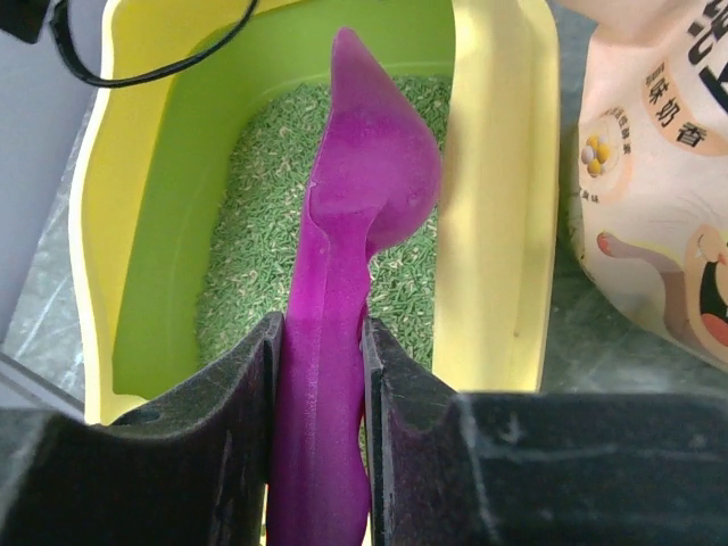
Q1. need distance point (553,96) to point (697,113)
(in centimetres) Answer in JSON.
A1. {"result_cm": 9.6}

Q2. How far apart, point to point, are point (613,124) and point (107,275), in centimetres? Answer in JSON.
A2. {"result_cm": 29.8}

Q3. which one closer to camera, point (107,275) or point (236,468)? Answer in JSON.
A3. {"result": "point (236,468)"}

Q4. I need to know if point (613,124) is closer than 39 centimeters to the camera. Answer in JSON.
A4. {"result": true}

Q5. Depth check: is point (362,90) in front of point (424,91) from the camera's point of view? Answer in JSON.
A5. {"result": true}

Q6. Let me know the depth of point (553,96). (in centimetres) Answer in JSON.
A6. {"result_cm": 24.3}

